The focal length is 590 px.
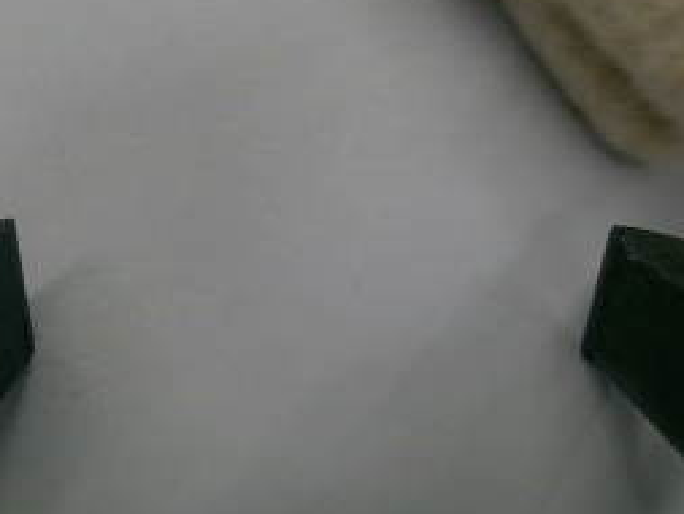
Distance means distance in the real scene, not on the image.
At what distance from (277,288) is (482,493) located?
0.05m

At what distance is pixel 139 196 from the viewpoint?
0.350ft

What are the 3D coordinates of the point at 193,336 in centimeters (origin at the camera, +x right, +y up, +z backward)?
(-2.5, -1.4, -9.7)

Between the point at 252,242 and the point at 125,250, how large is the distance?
23 millimetres

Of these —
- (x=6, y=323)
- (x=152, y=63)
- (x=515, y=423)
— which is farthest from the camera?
(x=152, y=63)

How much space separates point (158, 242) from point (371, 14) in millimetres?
71

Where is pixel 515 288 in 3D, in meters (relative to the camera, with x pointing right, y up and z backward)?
(0.030, -0.006, -0.109)

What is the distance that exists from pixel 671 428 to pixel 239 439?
2.33 inches

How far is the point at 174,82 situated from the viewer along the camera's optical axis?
118 mm

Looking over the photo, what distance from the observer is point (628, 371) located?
8.6 centimetres

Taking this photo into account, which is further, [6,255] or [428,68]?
[428,68]

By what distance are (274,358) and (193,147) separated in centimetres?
4.5

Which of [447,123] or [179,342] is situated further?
[447,123]

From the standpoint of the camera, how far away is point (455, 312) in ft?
0.35

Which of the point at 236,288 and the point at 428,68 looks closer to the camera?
the point at 236,288

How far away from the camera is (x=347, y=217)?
11.1cm

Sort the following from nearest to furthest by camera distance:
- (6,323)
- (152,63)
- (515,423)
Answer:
(6,323) → (515,423) → (152,63)

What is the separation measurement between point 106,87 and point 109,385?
62 mm

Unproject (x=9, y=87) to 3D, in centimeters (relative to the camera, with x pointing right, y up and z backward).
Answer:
(-6.8, 3.5, -11.3)

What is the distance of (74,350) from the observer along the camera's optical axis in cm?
9.3

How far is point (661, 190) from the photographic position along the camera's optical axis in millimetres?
123

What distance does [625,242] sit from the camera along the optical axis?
0.282 ft

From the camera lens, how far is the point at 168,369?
9.4 cm
